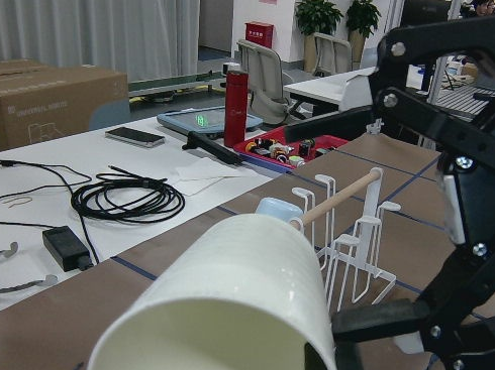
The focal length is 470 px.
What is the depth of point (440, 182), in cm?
19.8
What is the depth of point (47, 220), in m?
0.932
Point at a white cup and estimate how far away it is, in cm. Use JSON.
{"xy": [210, 342], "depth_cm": 18.9}
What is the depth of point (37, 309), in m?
0.598
